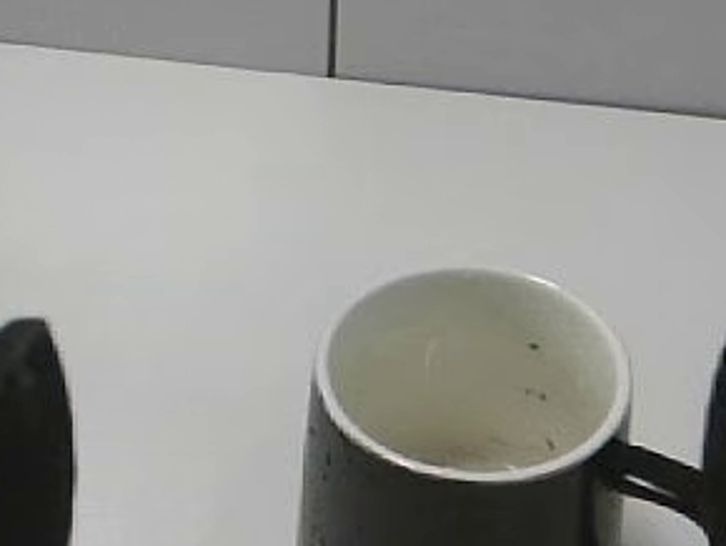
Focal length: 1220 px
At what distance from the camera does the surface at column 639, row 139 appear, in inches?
21.7
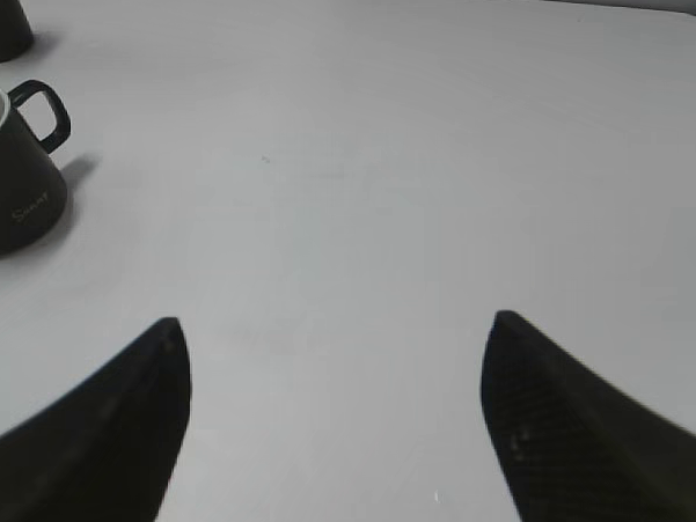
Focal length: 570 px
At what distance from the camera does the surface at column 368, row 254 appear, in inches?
15.7
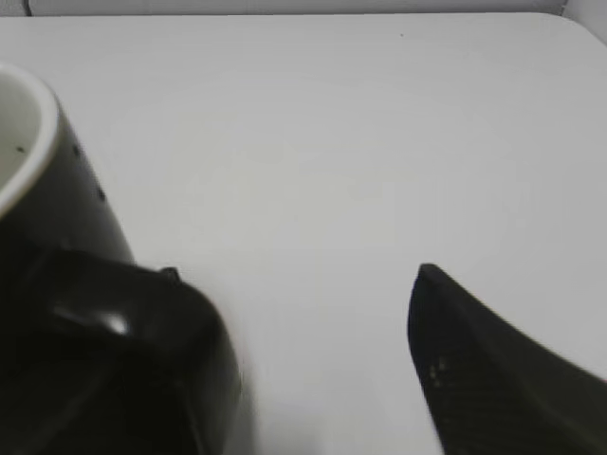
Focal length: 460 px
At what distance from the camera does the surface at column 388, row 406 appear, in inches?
5.3
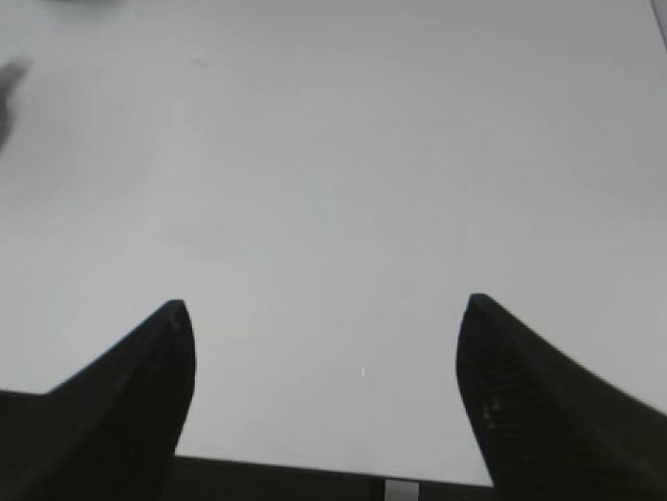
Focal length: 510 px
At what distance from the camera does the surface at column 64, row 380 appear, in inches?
11.7
